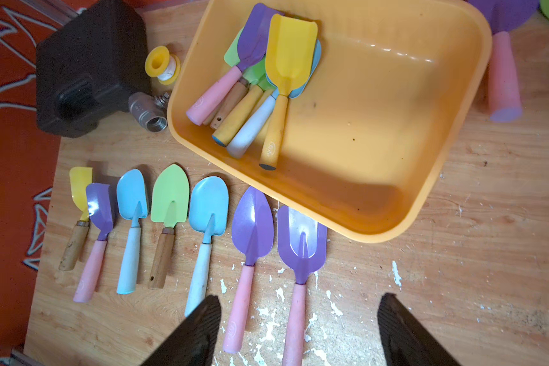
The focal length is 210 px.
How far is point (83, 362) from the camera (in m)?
0.414
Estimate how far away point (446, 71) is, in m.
0.272
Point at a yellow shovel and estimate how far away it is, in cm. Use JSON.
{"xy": [292, 34], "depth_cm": 30.6}
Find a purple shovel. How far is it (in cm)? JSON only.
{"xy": [303, 235], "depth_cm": 29.9}
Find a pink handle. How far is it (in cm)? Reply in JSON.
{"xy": [211, 98], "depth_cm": 32.6}
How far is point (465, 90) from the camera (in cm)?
20.7
